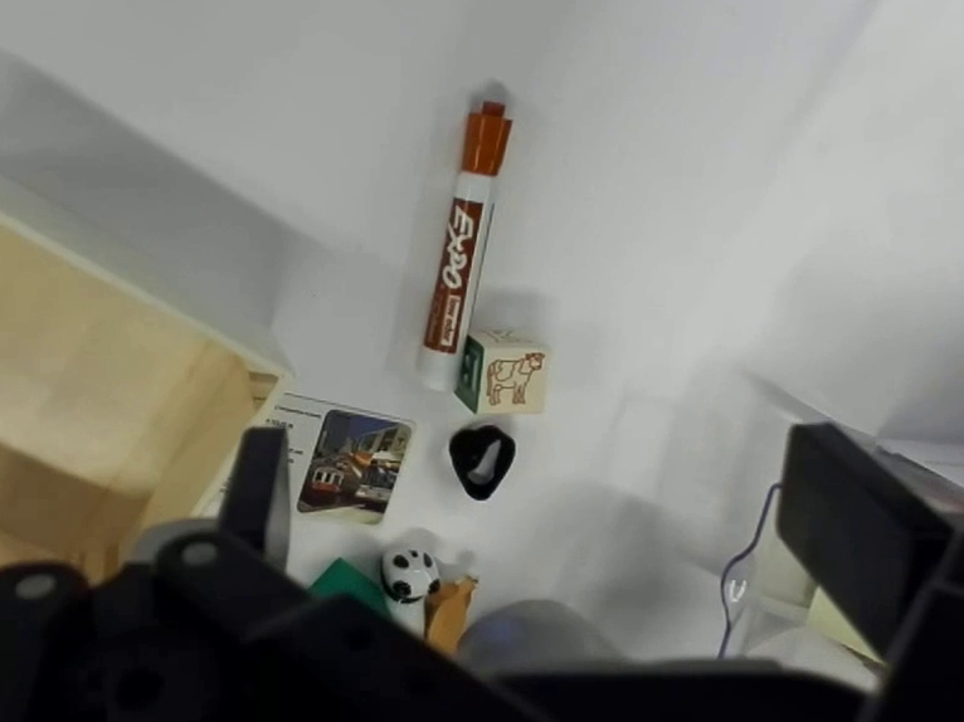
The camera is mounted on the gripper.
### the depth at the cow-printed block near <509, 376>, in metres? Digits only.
0.386

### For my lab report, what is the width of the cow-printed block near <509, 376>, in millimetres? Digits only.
36

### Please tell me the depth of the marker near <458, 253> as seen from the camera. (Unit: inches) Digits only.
14.8

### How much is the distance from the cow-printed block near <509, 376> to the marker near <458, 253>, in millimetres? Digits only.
56

